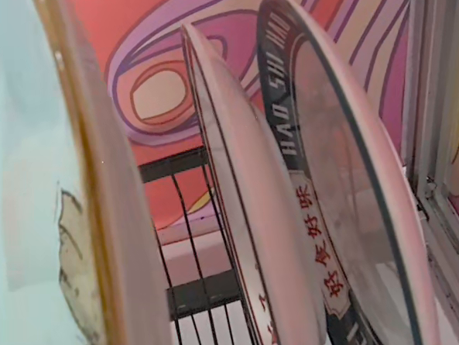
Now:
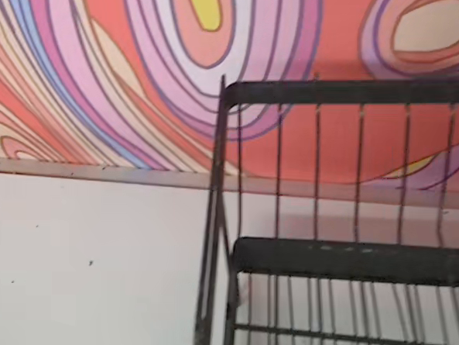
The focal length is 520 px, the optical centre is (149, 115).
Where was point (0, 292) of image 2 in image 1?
out of view
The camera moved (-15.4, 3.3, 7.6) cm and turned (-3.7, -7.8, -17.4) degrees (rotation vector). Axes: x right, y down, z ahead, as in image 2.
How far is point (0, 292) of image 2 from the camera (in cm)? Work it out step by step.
In image 1: out of view, so can't triangulate
Depth ≈ 54.6 cm
